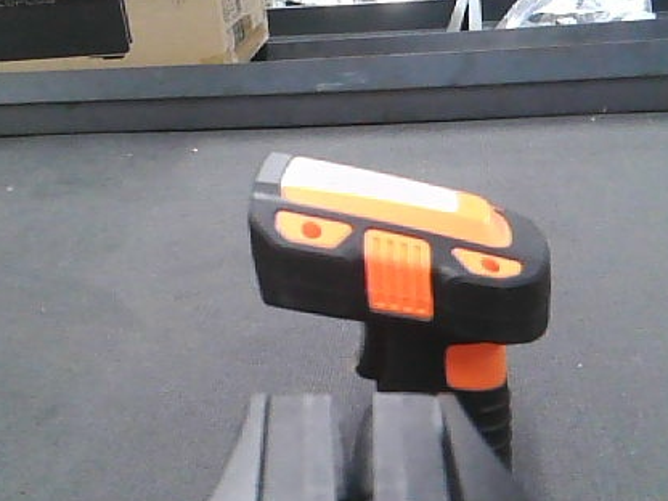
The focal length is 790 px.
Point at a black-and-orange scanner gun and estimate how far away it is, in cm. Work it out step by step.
Location: (442, 272)
Opposite edges: (255, 262), (535, 340)
Apparent size = sqrt((535 - 255)^2 + (340 - 262)^2) = 291 px
Real size ≈ 9.4 cm
Depth = focal length * real size / apparent size = 790 * 9.4 / 291 = 25.5 cm
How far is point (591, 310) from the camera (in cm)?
51.5
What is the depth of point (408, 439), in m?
0.10
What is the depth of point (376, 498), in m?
0.09
